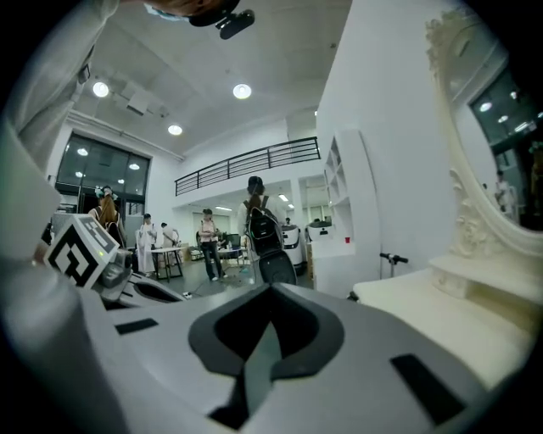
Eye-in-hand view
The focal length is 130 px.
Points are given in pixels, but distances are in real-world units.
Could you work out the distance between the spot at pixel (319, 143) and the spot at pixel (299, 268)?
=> 3.13 meters
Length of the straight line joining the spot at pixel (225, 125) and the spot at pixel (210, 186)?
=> 2.23 meters
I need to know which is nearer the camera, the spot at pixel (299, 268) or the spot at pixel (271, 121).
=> The spot at pixel (299, 268)
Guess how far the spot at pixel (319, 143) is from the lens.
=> 3.00 meters
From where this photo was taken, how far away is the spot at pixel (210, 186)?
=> 4.19 meters
